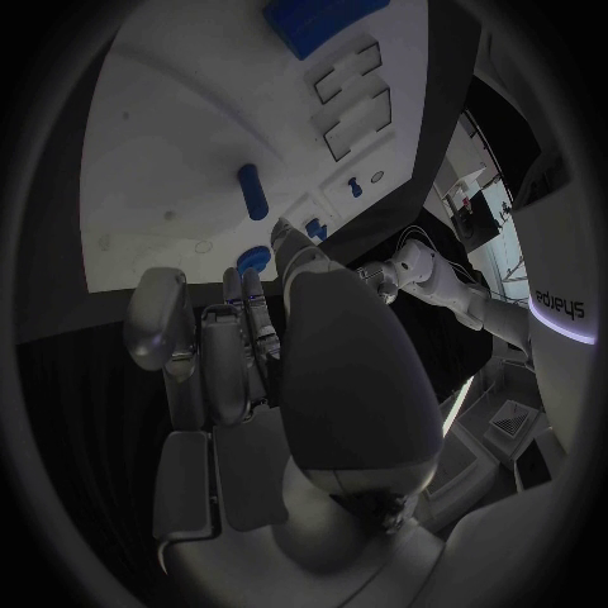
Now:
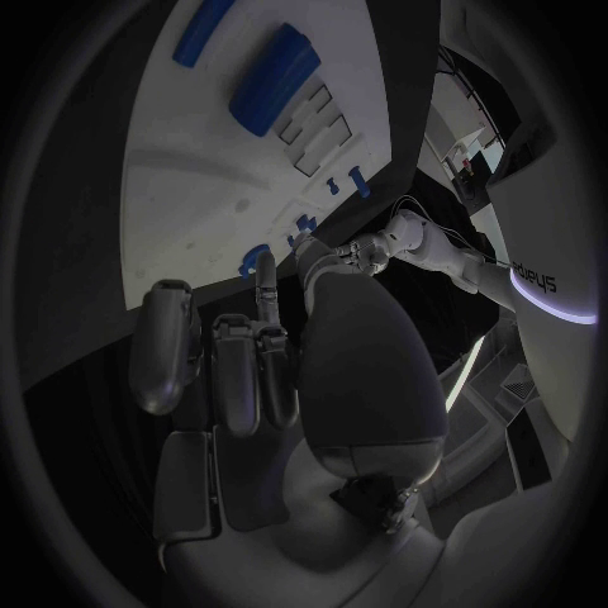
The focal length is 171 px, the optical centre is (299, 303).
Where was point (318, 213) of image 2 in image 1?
[330, 222]
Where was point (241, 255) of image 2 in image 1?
[235, 254]
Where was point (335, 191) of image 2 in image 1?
[357, 193]
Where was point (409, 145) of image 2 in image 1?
[429, 165]
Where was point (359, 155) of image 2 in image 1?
[385, 157]
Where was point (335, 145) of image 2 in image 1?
[371, 128]
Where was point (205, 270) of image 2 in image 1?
[191, 263]
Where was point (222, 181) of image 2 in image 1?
[228, 124]
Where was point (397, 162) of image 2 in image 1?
[413, 183]
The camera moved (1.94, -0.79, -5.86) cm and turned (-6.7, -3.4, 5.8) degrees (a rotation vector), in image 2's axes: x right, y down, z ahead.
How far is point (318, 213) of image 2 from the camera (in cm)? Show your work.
Same point in image 1: (330, 222)
Lens distortion: too large to triangulate
Depth ≈ 33.4 cm
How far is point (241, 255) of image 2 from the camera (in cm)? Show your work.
Same point in image 1: (235, 254)
Lens distortion: too large to triangulate
Depth ≈ 30.0 cm
